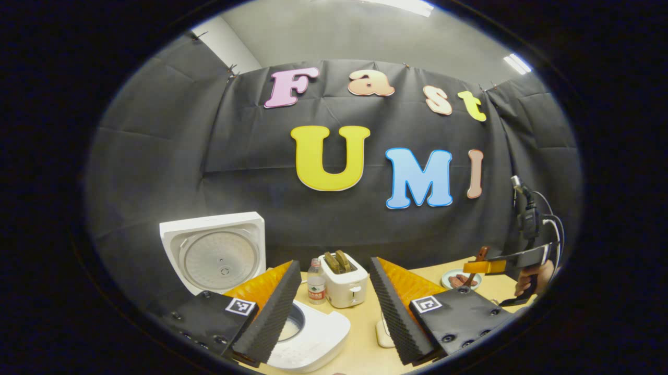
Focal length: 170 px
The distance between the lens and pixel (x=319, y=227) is 0.76 metres.
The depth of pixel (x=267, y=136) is 0.73 metres.
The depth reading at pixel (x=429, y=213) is 0.74 metres.
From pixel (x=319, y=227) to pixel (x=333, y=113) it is 0.63 metres.
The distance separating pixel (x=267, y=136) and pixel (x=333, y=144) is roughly 0.32 metres.
